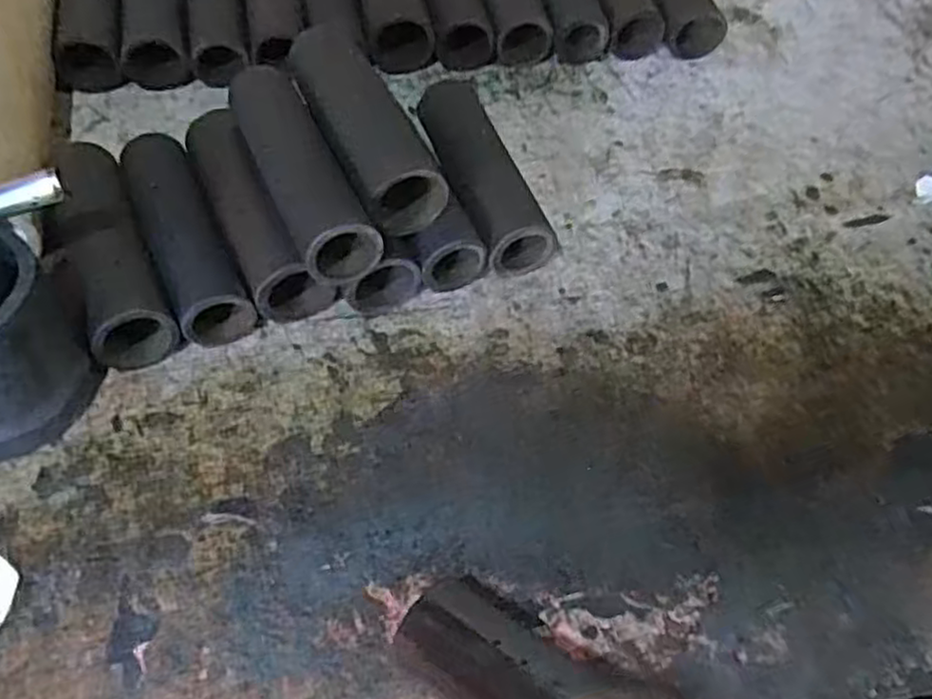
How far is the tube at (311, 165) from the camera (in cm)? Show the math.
Edges: (240, 72), (359, 278)
Actual size ≈ 16.6 cm
Size in the image = √((359 - 240)² + (278 - 72)²) = 238 px
Focal length ≈ 740 px
Depth = focal length · actual size / size in the image = 740 · 16.6 / 238 = 51.6 cm
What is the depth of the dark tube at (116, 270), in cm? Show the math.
Edges: (62, 149), (145, 367)
Actual size ≈ 16.2 cm
Size in the image = √((145 - 62)² + (367 - 149)²) = 233 px
Depth = focal length · actual size / size in the image = 740 · 16.2 / 233 = 51.5 cm
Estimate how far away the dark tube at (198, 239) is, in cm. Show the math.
Edges: (134, 138), (228, 343)
Actual size ≈ 16.2 cm
Size in the image = √((228 - 134)² + (343 - 138)²) = 226 px
Depth = focal length · actual size / size in the image = 740 · 16.2 / 226 = 53.0 cm
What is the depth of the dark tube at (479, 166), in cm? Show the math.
Edges: (439, 81), (533, 270)
Actual size ≈ 16.2 cm
Size in the image = √((533 - 439)² + (270 - 81)²) = 211 px
Depth = focal length · actual size / size in the image = 740 · 16.2 / 211 = 56.8 cm
